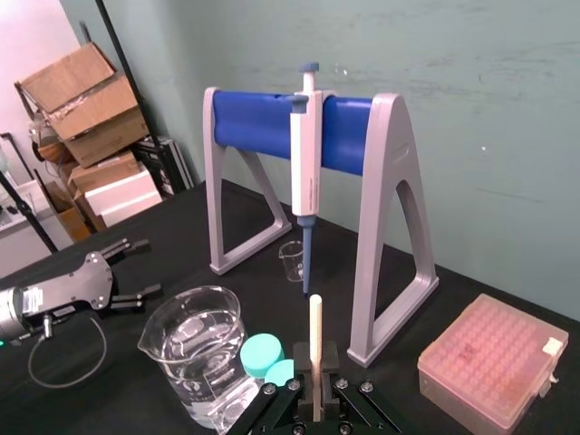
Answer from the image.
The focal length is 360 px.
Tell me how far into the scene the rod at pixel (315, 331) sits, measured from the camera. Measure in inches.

It's about 6.0 inches away.

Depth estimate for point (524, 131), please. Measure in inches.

That's 23.4 inches.

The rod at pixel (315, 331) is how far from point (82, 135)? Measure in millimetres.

roughly 1848 millimetres

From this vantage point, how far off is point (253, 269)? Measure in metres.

0.580 metres.

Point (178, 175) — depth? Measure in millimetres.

Somewhere near 1771 millimetres.

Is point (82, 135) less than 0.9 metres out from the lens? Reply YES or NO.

NO.

